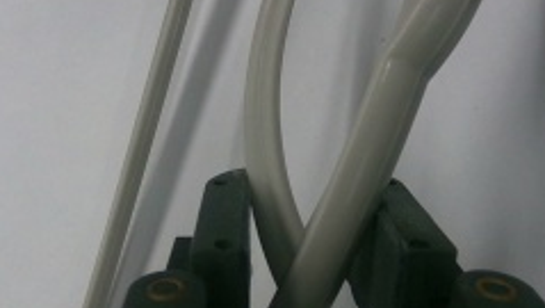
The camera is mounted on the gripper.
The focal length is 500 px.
Is pixel [90, 238] more distant from the camera than 4.6 inches? Write 1 for yes and 0 for no.
=> 1
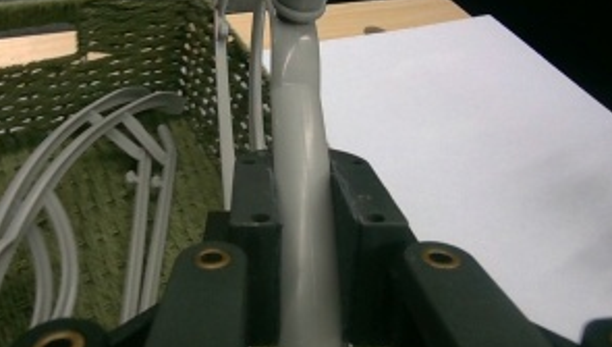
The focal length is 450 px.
Is pixel [326, 115] more distant from the camera than 30 inches? Write 1 for yes and 0 for no.
=> 0
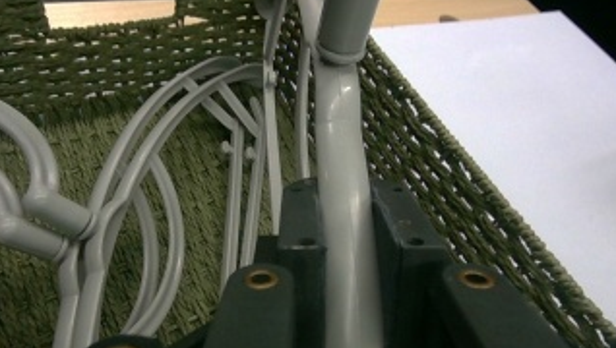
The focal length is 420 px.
Is the basket located at [440, 145] more distant from the camera than 6 inches? Write 1 for yes and 0 for no.
=> 1
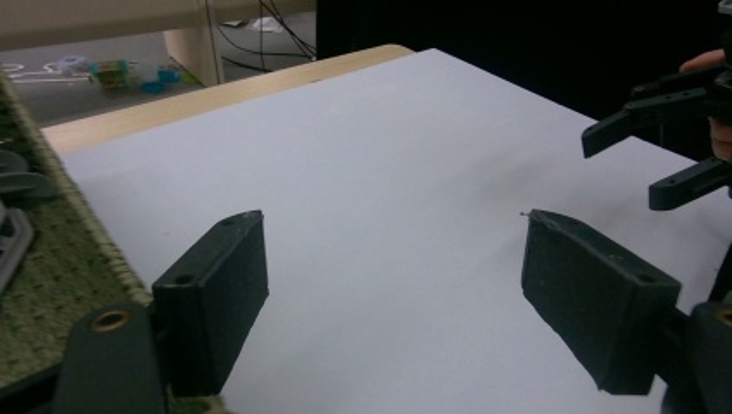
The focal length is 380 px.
Is pixel [64, 116] more distant from the camera than 30 inches? Write 1 for yes and 0 for no.
=> 1
